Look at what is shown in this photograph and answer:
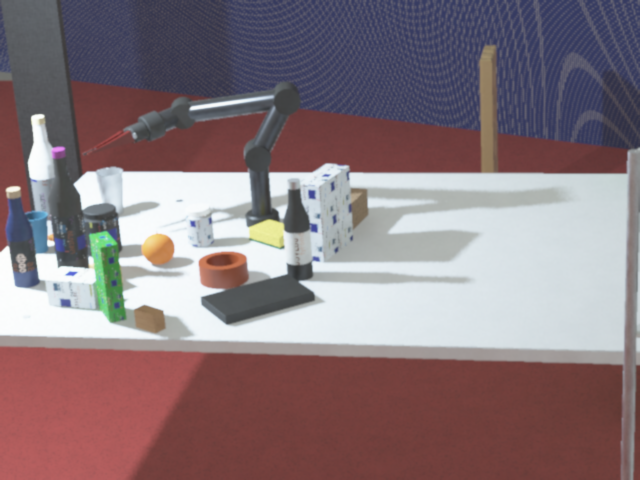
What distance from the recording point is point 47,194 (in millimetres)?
3437

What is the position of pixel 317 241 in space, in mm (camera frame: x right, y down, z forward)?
(-6, 3, 3181)

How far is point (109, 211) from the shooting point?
3.276m

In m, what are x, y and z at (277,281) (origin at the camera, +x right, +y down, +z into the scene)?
(-0.094, 0.092, 3.051)

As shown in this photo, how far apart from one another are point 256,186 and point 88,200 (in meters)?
0.571

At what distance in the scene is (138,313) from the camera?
9.506ft

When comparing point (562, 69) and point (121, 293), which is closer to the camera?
point (121, 293)

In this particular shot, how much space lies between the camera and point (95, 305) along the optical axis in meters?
3.018

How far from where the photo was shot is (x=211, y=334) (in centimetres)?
286.2

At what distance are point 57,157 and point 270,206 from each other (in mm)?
570

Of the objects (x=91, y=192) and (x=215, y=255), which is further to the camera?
(x=91, y=192)

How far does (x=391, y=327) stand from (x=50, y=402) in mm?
1716

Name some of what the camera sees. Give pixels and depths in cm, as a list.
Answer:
- sponge (268, 234): 330.2 cm
- bottle (67, 217): 315.1 cm

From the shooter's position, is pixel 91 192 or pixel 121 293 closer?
pixel 121 293

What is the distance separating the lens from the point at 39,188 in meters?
3.433

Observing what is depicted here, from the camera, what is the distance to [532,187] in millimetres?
3598

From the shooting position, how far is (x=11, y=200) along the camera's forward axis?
3099mm

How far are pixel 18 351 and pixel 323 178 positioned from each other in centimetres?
180.2
